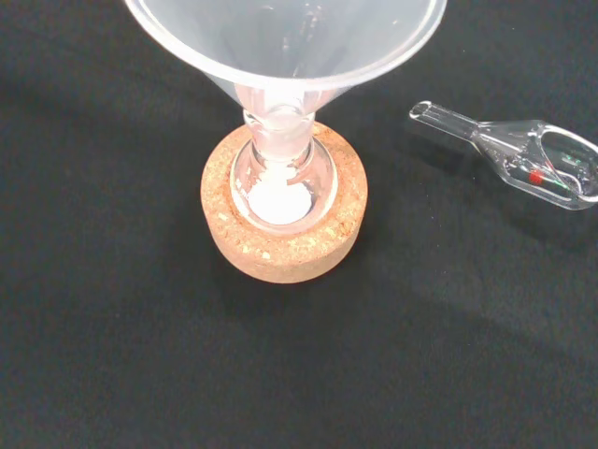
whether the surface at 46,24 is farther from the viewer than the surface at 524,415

Yes

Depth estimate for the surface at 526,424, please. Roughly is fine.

~26 centimeters

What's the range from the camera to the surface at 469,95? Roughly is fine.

~33 centimeters

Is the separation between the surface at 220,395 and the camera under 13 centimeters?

No

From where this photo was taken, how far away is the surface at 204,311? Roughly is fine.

~27 centimeters

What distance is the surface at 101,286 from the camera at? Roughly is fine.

~28 centimeters

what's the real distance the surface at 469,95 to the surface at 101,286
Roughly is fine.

~22 centimeters

